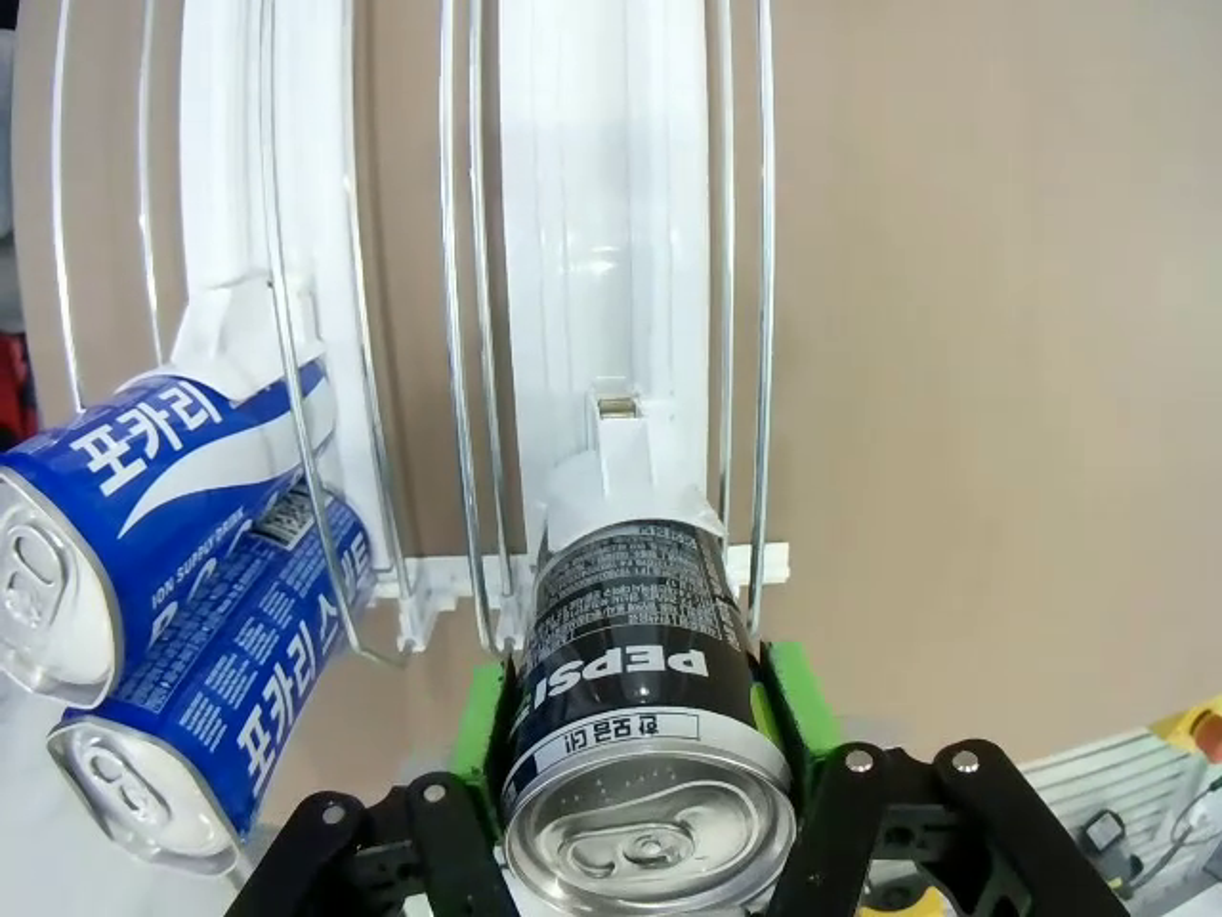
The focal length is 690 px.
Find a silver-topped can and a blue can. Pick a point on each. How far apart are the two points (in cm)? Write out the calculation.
Silver-topped can: at (646, 803), depth ≈ 10.7 cm
Blue can: at (125, 505), depth ≈ 10.7 cm
Gap across the image ≈ 11.0 cm
Depth gap = 10.7 - 10.7 = 0.0 cm
Total distance = √(gap across the image² + depth gap²) = √(11.0² + 0.0²) = 11.0 cm
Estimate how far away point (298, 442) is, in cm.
18.6
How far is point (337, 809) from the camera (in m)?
0.097
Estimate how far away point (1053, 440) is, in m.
0.249
